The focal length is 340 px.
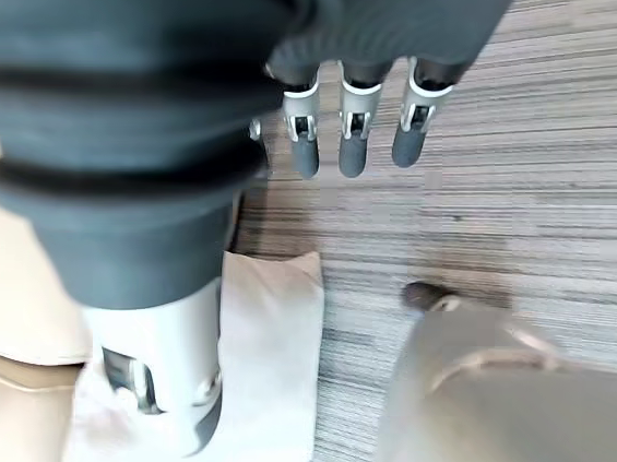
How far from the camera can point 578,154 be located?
0.605 metres

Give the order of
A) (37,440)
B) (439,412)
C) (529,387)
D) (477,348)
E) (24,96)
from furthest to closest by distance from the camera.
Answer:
(37,440) > (477,348) > (439,412) > (529,387) > (24,96)

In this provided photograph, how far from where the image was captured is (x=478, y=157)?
2.142 ft

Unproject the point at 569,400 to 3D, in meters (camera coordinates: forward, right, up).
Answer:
(0.084, 0.061, -0.040)

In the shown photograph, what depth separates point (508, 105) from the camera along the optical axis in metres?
0.657

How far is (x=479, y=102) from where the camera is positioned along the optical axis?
67.5 cm

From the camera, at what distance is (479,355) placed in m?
0.142

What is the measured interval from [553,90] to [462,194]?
0.764 feet

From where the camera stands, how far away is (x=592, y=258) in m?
0.566

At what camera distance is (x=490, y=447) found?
0.117 m

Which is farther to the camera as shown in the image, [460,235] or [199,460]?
[460,235]

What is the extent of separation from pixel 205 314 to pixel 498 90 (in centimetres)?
75.1

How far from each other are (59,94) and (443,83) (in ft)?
0.331

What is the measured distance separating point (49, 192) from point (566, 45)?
0.839 meters

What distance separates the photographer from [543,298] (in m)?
0.572

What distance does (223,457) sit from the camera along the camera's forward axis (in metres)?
0.451

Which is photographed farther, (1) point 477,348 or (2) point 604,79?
(2) point 604,79

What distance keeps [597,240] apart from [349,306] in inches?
15.83

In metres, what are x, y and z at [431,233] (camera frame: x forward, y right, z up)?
(0.647, 0.223, -0.005)

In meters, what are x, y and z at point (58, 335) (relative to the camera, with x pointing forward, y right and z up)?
(0.415, -0.315, -0.132)

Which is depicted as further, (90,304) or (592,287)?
(592,287)

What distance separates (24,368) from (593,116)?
36.33 inches

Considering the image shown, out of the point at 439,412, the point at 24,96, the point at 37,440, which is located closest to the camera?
the point at 24,96
